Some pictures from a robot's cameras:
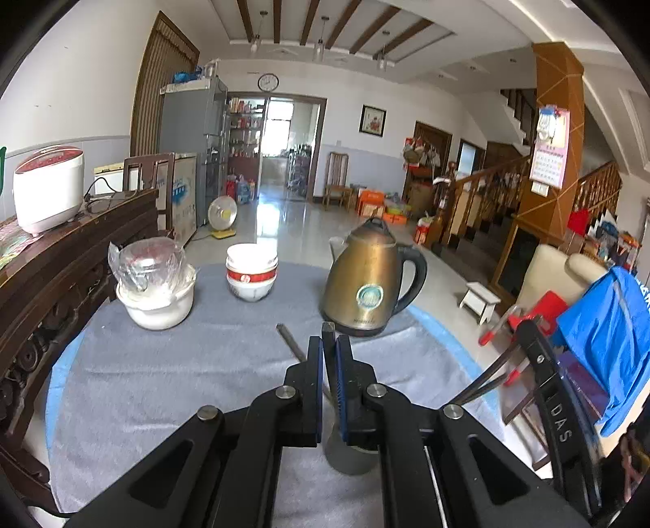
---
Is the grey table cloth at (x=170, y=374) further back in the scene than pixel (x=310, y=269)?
No

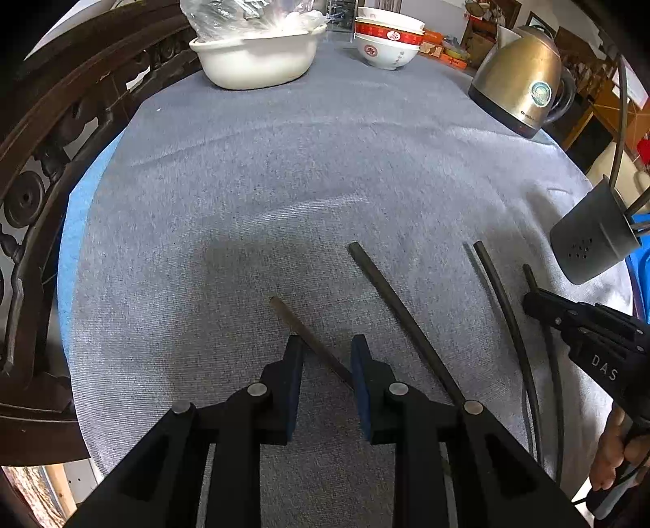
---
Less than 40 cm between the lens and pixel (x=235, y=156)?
Yes

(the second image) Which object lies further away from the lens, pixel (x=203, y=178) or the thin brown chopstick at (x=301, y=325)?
pixel (x=203, y=178)

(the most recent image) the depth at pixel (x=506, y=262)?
The camera is 16 cm from pixel (x=506, y=262).

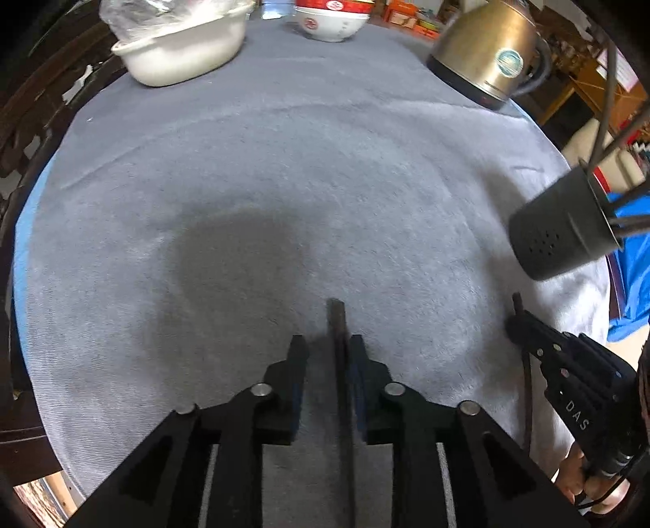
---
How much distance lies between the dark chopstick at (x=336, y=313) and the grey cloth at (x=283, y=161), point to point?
Around 11 cm, point to point.

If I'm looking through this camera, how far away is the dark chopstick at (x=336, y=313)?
Depth: 14 cm.

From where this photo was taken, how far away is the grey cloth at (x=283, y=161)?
Close to 16 cm.

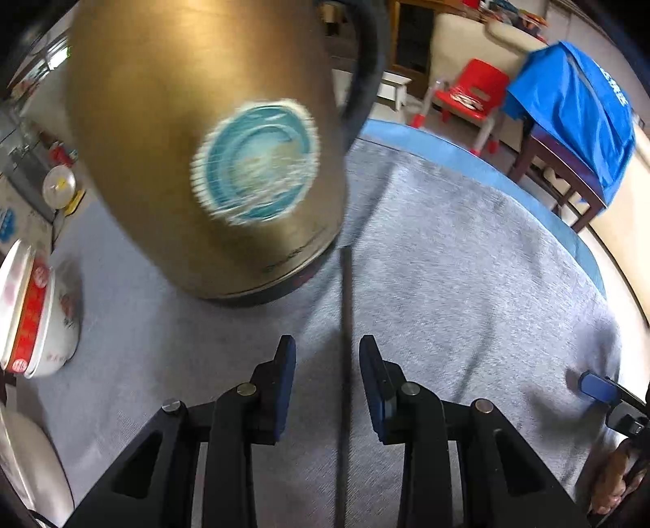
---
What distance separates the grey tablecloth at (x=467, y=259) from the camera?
18 cm, roughly.

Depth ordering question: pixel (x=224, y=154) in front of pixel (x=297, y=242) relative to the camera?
Yes

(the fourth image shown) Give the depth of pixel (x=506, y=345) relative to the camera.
Looks like 15 cm.

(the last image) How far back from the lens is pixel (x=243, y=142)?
It's roughly 7 cm from the lens.

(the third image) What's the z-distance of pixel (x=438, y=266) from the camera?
It's 16 cm away.

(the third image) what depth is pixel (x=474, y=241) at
Looks like 17 cm.

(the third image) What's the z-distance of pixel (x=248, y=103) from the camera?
It's about 18 cm away.

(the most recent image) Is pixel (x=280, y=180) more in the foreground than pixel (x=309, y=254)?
Yes

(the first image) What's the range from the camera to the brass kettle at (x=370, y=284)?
Looks like 46 cm.

